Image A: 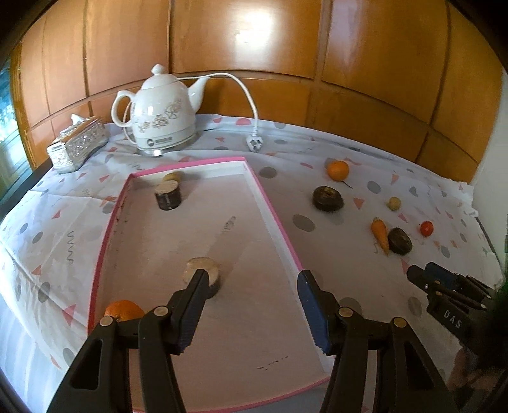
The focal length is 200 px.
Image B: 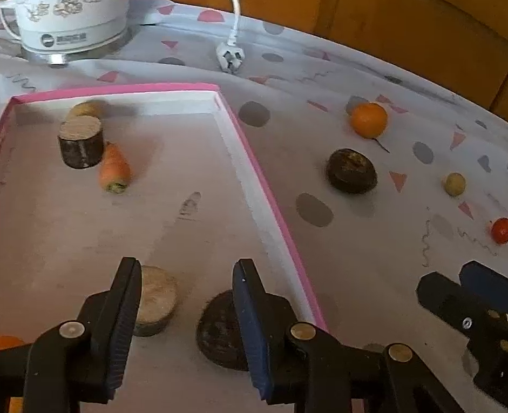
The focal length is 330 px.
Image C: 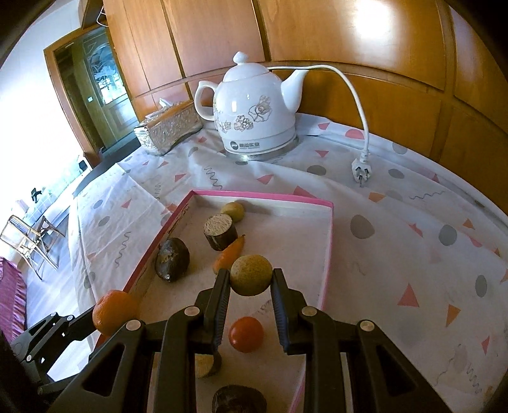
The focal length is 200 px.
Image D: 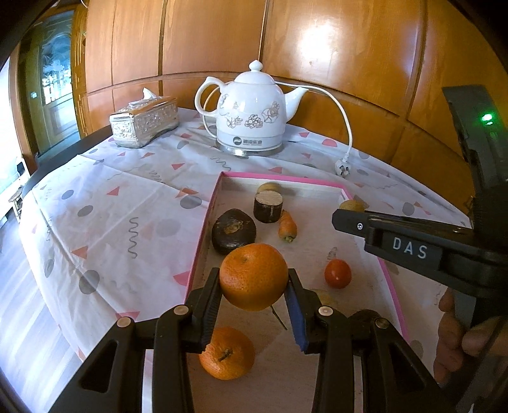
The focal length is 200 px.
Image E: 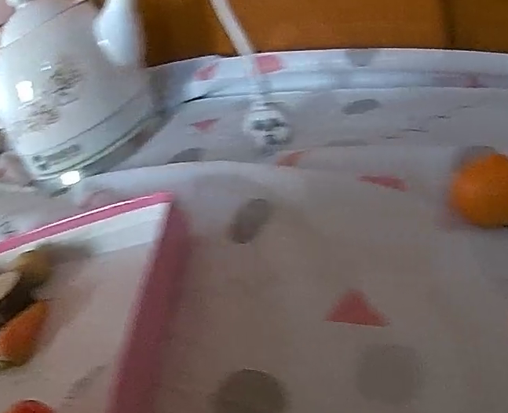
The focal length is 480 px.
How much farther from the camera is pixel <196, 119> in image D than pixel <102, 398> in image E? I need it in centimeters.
31.4 centimetres.
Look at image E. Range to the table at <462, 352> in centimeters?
About 17.7 centimetres.
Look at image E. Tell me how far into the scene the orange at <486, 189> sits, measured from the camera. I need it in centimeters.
About 21.9 centimetres.
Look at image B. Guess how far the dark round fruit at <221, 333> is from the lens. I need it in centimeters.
About 14.9 centimetres.
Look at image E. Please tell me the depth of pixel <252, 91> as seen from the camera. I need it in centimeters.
About 44.0 centimetres.
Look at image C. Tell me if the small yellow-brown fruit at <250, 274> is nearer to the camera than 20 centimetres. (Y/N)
Y.
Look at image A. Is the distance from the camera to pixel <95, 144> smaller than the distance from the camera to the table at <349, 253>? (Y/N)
N.
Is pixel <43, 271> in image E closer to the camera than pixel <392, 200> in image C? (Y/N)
N.
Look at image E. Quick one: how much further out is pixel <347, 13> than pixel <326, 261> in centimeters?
About 17.1 centimetres.
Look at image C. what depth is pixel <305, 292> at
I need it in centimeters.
About 16.5 centimetres.
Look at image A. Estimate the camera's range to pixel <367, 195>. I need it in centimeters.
About 31.2 centimetres.
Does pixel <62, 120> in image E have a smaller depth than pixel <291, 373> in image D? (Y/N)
N.
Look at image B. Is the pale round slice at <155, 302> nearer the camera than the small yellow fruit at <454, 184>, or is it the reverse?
The pale round slice.
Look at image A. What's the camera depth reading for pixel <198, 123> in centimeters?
About 44.2 centimetres.
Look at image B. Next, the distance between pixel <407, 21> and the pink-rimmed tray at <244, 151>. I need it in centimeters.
About 40.0 centimetres.
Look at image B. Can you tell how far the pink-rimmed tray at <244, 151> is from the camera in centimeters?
About 23.4 centimetres.
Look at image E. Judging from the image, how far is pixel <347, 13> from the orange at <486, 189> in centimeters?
About 25.2 centimetres.
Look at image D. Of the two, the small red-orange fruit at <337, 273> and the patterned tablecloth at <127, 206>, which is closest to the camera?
The small red-orange fruit.
